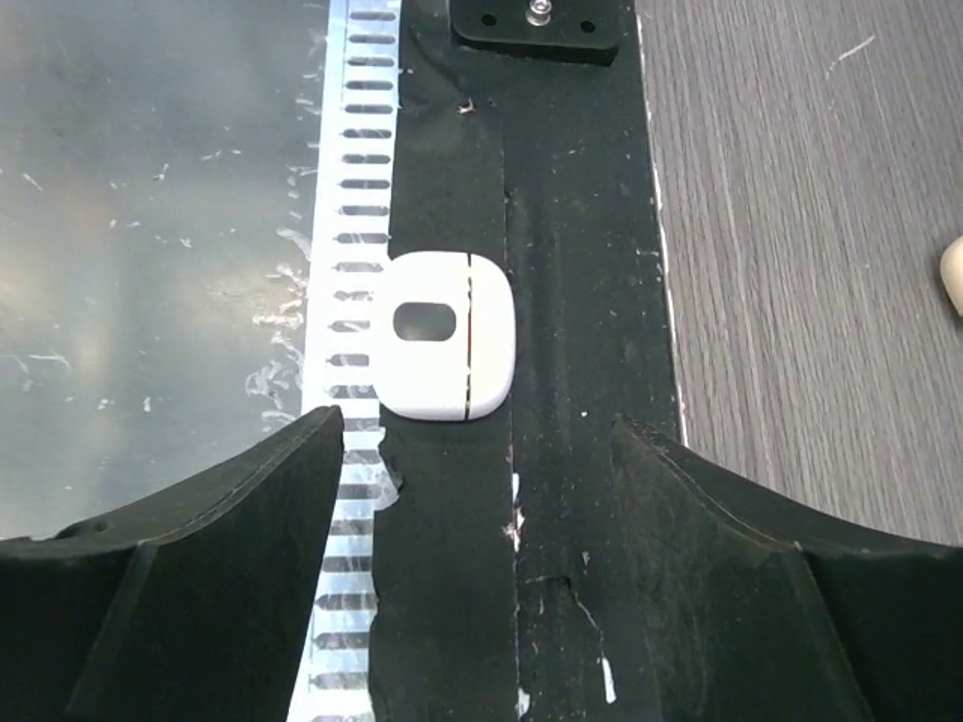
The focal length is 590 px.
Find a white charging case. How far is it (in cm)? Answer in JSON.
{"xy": [443, 322], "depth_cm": 17.4}
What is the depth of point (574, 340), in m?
0.20
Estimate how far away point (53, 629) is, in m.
0.06
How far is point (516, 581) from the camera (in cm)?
18.1
